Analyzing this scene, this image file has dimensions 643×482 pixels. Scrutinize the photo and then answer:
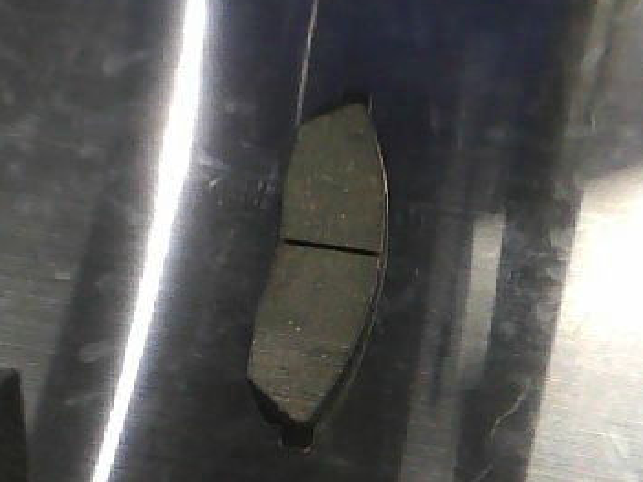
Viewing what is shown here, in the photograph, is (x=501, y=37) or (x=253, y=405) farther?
(x=501, y=37)

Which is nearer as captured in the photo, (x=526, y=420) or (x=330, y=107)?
(x=526, y=420)

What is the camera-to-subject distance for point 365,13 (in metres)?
0.318

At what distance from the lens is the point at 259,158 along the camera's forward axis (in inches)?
12.03

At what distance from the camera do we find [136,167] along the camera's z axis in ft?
1.006

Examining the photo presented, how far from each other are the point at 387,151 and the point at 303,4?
0.063 metres

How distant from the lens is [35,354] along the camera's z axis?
11.49 inches

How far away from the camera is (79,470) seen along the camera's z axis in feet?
0.924

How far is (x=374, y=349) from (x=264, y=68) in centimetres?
10.5

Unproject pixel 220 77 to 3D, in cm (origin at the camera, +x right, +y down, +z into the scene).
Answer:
(-3.5, -5.7, 31.4)

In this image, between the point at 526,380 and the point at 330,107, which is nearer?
the point at 526,380

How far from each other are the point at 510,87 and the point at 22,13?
0.570 ft

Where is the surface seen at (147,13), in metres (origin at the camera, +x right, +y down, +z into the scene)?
(-0.062, -0.081, 0.322)

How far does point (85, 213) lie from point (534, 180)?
0.488ft

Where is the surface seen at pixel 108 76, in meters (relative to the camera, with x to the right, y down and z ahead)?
(-0.074, -0.058, 0.316)

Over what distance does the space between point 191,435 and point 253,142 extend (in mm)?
98

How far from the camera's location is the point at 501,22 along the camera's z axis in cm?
31.3

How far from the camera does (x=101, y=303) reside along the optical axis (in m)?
0.295

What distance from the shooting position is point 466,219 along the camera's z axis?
29.4 centimetres

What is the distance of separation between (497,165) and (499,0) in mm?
62

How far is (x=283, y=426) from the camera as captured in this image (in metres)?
0.279
